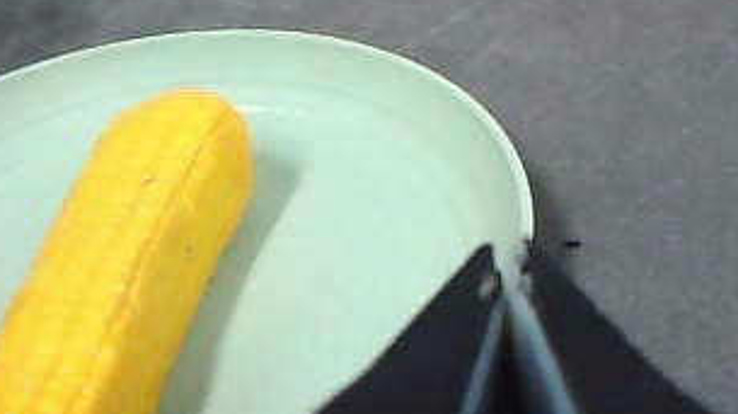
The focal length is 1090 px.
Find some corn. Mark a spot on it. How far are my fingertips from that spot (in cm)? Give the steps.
Where the fingertips would meet: at (507, 270), depth ≈ 13.4 cm
Corn: at (114, 284), depth ≈ 25.1 cm
Ahead = object depth − fingertip depth = 25.1 − 13.4 = 11.7 cm
Right of the fingertips ≈ -9.0 cm
Down from the fingertips ≈ 2.6 cm
Distance = √(ahead² + right² + down²) = √(11.7² + (-9.0)² + 2.6²) = 15.0 cm
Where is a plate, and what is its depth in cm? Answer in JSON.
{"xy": [405, 185], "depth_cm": 32.8}
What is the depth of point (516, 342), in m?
0.11
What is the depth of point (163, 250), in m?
0.27
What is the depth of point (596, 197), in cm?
33.4
